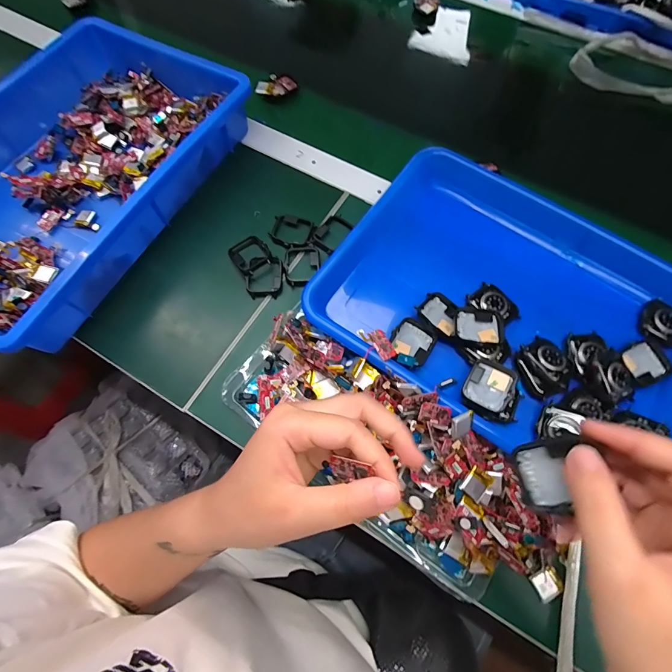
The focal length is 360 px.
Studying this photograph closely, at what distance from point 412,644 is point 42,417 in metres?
1.119

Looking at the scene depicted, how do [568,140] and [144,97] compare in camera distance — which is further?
[568,140]

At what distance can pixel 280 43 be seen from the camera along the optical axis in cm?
131.5

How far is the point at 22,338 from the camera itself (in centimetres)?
30.1

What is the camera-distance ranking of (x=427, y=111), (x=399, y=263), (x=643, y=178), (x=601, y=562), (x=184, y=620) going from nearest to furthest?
(x=601, y=562), (x=184, y=620), (x=399, y=263), (x=427, y=111), (x=643, y=178)

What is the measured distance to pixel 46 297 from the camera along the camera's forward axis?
309mm

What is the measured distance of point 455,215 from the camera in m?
0.394

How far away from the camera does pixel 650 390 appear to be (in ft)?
1.046

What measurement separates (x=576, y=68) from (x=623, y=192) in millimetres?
1583

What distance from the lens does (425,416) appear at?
275mm

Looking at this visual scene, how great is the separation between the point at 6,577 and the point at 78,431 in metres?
0.734

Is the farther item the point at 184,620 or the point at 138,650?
the point at 184,620

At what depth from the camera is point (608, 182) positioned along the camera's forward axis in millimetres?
1695

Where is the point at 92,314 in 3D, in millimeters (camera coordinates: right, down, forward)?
(-247, -22, 367)

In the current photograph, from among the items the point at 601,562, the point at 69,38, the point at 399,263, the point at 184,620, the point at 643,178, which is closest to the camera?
the point at 601,562

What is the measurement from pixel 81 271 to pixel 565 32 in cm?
72.4

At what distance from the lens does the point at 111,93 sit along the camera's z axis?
439mm

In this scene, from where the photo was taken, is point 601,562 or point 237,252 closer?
point 601,562

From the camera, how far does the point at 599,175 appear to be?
1705 mm

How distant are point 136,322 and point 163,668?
316 millimetres

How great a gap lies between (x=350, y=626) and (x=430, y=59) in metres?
1.259

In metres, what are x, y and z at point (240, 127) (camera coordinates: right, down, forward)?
(-0.113, -0.247, 0.426)

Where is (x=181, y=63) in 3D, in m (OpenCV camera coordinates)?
(-0.194, -0.343, 0.454)
